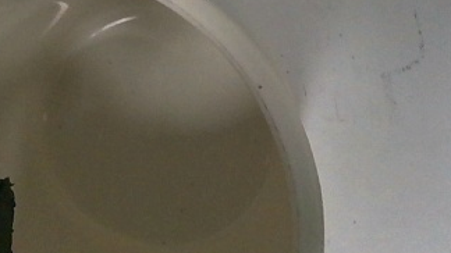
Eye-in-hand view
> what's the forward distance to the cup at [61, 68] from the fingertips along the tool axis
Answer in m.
0.076m
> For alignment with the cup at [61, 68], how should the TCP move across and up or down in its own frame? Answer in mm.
left 43mm, down 22mm
